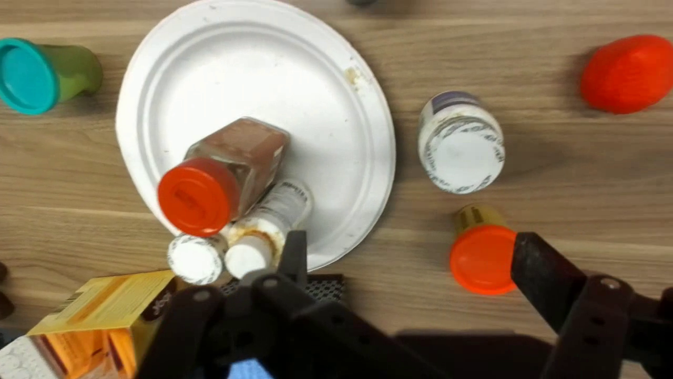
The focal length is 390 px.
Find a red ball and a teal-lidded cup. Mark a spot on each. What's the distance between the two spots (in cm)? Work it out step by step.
Red ball: at (628, 74), depth ~ 20.7 cm
Teal-lidded cup: at (52, 76), depth ~ 26.2 cm
Difference across the image ~ 35.0 cm
Depth difference = 26.2 - 20.7 = 5.5 cm
Total distance = sqrt(difference across the image**2 + depth difference**2) = sqrt(35.0**2 + 5.5**2) = 35.4 cm
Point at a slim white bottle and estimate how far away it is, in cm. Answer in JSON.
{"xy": [278, 210], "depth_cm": 26.6}
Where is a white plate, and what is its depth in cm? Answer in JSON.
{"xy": [337, 141], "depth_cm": 29.7}
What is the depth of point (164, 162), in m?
0.33
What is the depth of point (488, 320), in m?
0.34
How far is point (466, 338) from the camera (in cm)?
9.5
